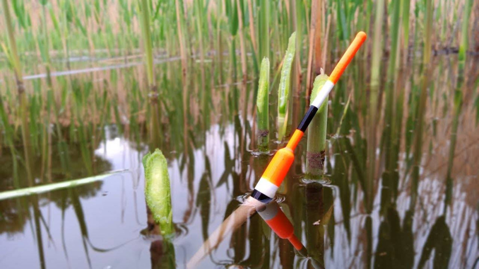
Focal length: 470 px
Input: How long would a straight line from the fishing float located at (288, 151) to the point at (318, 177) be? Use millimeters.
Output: 57
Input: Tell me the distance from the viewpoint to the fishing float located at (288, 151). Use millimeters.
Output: 259
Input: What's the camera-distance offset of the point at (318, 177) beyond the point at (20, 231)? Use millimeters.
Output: 42
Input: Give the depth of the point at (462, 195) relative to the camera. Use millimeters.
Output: 283
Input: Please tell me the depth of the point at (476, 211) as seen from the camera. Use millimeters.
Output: 265
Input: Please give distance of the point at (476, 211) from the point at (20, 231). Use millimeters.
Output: 256
